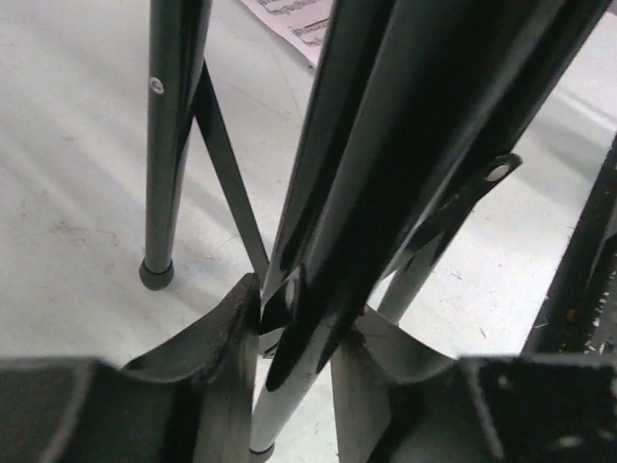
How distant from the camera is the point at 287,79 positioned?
13.59 inches

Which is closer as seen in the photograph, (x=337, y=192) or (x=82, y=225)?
(x=337, y=192)

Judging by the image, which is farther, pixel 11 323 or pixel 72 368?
pixel 11 323

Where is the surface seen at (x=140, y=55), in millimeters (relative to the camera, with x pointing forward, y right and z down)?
(329, -136, -142)

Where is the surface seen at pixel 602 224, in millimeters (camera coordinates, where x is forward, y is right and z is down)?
(346, 243, -6)

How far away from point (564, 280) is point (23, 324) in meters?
0.350

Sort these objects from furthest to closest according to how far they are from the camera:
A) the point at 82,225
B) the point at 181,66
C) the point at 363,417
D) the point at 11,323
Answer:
the point at 82,225 → the point at 11,323 → the point at 181,66 → the point at 363,417

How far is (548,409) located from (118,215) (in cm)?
26.4

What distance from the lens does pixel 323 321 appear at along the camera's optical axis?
0.299 ft

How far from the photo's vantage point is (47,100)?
29.0 cm

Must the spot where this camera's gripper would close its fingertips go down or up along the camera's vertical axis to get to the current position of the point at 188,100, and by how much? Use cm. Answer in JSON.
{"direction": "up", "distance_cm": 6.0}

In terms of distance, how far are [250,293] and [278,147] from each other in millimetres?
204

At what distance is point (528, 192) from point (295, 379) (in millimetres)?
290

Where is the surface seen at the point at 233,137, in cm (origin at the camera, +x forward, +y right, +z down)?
(30.4, -5.5, -6.9)

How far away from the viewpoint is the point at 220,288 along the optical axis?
0.805 feet

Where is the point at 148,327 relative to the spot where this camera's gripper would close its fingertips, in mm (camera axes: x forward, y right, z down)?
(77, -83, 35)

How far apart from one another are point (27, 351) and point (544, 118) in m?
0.434

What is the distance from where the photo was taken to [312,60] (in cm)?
35.7

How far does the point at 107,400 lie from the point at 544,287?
0.313 metres

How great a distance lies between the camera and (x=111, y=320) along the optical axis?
224mm

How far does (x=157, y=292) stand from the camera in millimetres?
237

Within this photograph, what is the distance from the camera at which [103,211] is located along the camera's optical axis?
0.255 m

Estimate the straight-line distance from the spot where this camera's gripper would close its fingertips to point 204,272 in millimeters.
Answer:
115

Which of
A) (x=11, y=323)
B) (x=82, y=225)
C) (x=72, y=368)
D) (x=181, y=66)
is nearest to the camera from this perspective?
(x=72, y=368)

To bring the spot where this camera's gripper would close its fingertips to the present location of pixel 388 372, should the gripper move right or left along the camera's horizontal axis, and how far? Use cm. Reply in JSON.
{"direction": "right", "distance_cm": 1.7}

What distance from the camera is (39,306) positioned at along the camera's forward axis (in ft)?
0.725

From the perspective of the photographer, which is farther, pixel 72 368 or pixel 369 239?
pixel 369 239
